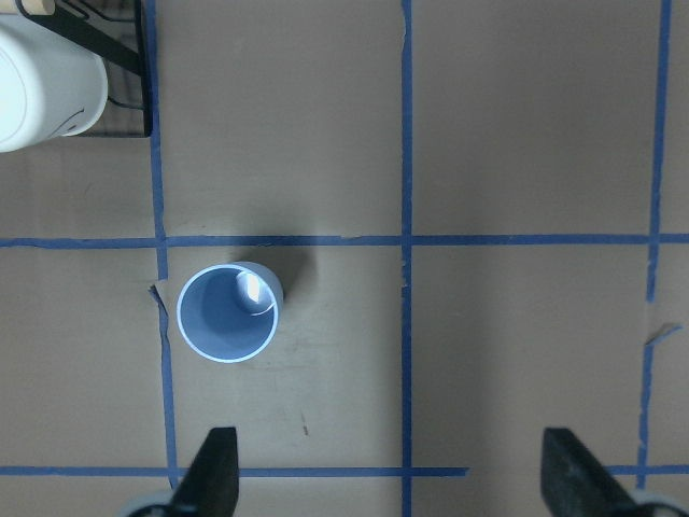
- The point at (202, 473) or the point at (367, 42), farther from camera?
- the point at (367, 42)
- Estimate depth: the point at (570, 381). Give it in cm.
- 50.5 centimeters
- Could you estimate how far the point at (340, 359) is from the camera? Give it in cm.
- 50.4 centimeters
